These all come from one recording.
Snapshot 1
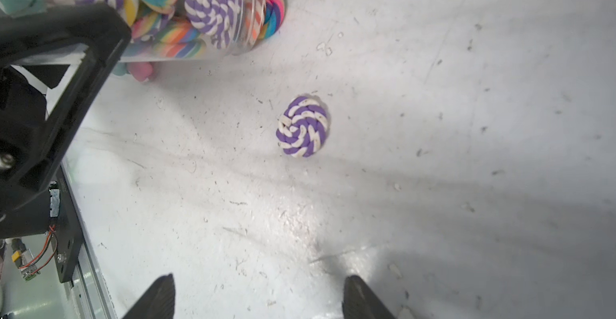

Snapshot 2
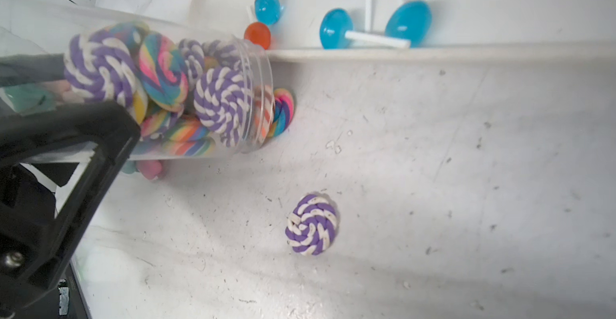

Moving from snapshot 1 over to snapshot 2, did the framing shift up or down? Up
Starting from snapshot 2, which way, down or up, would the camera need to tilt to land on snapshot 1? Down
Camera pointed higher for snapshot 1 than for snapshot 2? No
